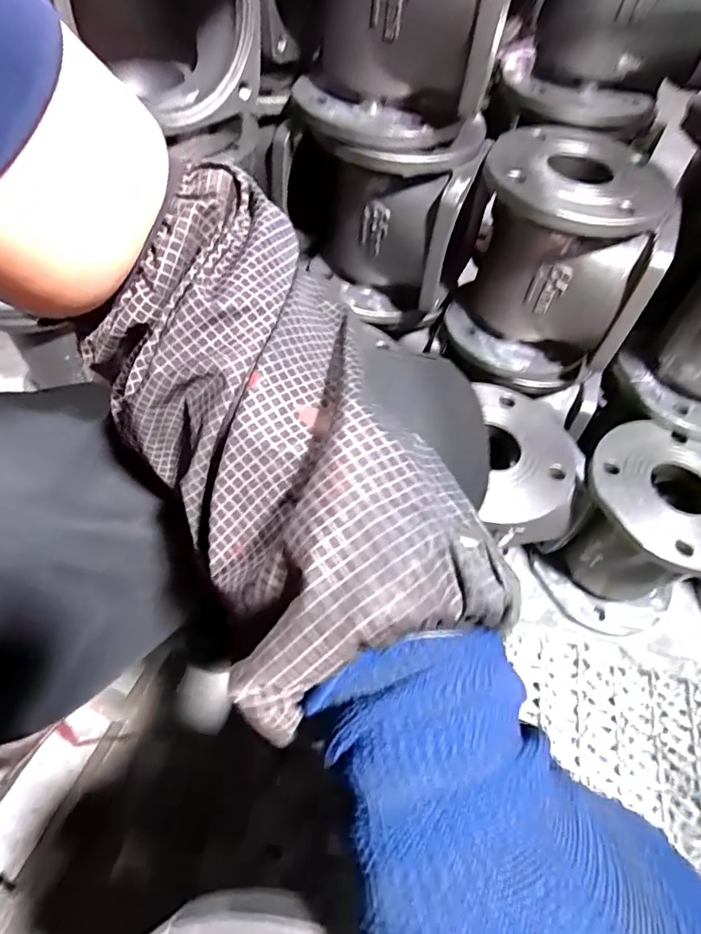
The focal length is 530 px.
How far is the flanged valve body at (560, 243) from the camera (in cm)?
56.6
